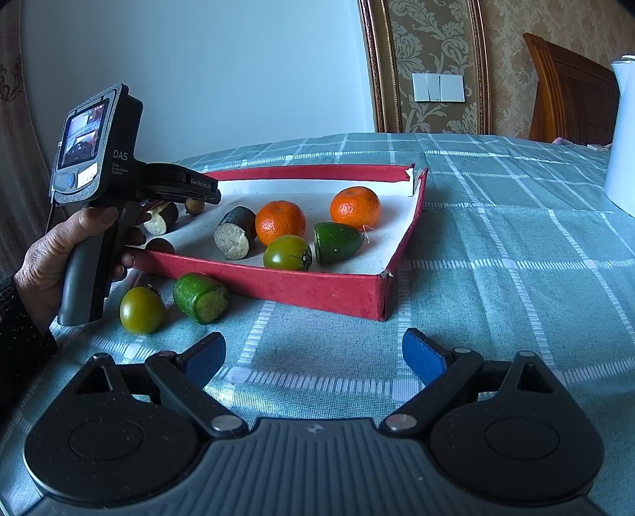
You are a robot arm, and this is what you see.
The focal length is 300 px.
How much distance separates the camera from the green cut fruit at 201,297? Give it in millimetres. 179 millimetres
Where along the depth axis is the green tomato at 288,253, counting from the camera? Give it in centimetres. 20.4 centimetres
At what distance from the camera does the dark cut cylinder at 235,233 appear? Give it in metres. 0.245 metres
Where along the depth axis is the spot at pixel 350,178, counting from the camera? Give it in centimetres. 32.7 centimetres
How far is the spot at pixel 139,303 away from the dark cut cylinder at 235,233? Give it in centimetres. 10.0 centimetres
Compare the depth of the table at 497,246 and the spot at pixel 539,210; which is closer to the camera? the table at 497,246
